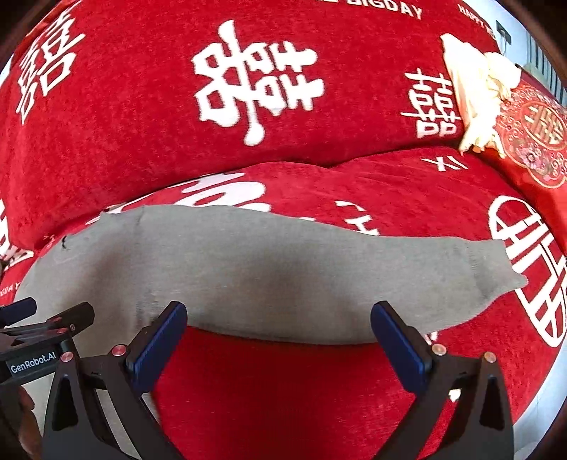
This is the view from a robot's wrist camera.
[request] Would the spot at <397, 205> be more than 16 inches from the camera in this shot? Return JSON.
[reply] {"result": false}
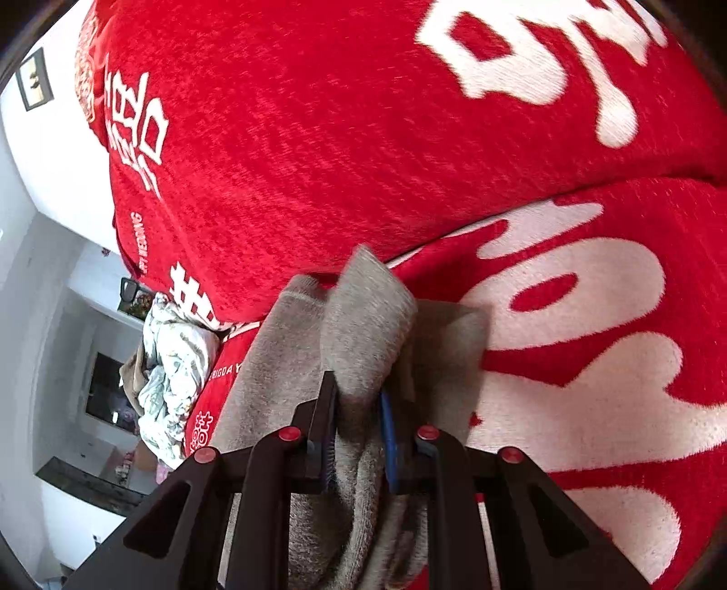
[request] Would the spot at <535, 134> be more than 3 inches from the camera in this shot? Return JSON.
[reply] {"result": true}
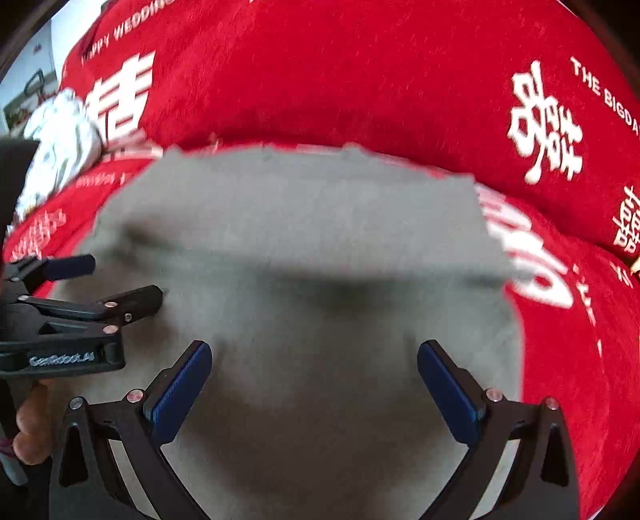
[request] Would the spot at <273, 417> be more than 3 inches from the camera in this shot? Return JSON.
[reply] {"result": true}
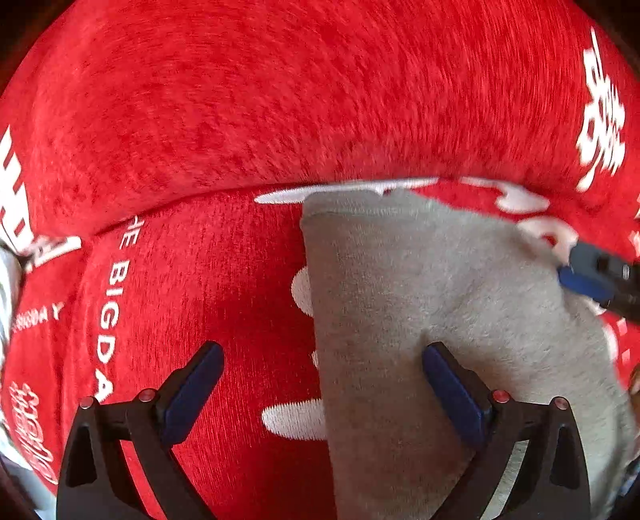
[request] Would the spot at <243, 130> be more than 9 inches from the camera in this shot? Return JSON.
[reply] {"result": false}
